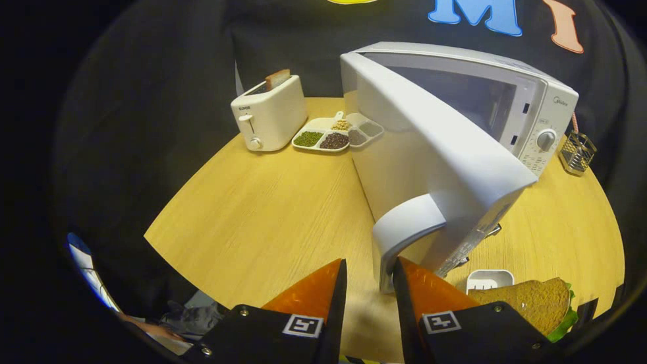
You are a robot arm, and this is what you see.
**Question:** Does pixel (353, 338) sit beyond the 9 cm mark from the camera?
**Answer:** Yes.

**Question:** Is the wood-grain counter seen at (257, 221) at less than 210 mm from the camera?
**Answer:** No.

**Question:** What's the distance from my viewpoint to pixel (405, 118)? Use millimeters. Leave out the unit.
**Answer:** 122

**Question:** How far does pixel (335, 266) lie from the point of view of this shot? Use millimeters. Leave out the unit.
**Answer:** 132

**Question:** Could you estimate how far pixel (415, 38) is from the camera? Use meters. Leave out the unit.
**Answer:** 0.523

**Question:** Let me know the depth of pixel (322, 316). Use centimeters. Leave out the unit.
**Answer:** 7.9

